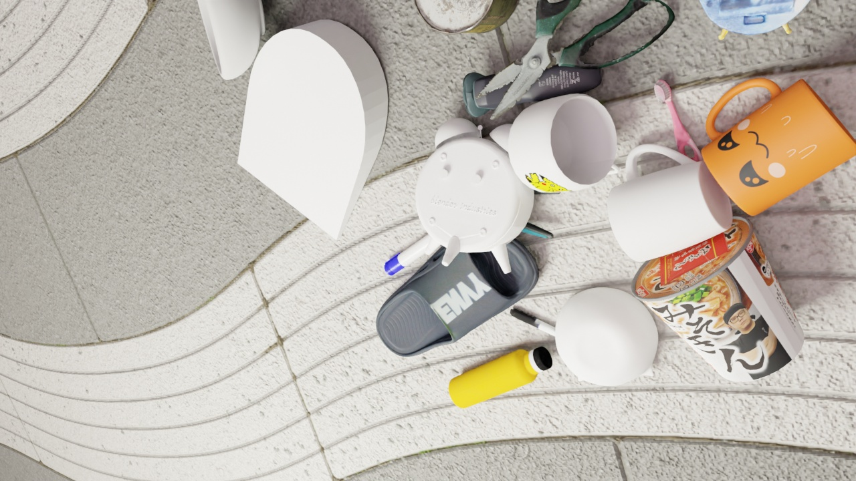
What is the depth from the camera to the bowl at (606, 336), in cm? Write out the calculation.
Opposite edges: (554, 336), (658, 336)
Actual size across the view ≈ 11.6 cm
Apparent size = 658 − 554 = 104 px
Focal length ≈ 610 px
Depth = focal length × actual size ÷ apparent size = 610 × 11.6 ÷ 104 = 68.0 cm
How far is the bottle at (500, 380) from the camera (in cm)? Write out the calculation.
Opposite edges: (450, 397), (550, 355)
Actual size across the view ≈ 13.7 cm
Apparent size = √((550 − 450)² + (397 − 355)²) = 108 px
Depth = focal length × actual size ÷ apparent size = 610 × 13.7 ÷ 108 = 77.4 cm
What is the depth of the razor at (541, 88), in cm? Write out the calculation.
Opposite edges: (463, 100), (601, 69)
Actual size across the view ≈ 14.7 cm
Apparent size = √((601 − 463)² + (100 − 69)²) = 141 px
Depth = focal length × actual size ÷ apparent size = 610 × 14.7 ÷ 141 = 63.6 cm
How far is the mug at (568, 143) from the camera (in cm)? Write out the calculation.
Opposite edges: (507, 143), (617, 143)
Actual size across the view ≈ 11.0 cm
Apparent size = 617 − 507 = 110 px
Depth = focal length × actual size ÷ apparent size = 610 × 11.0 ÷ 110 = 61.0 cm
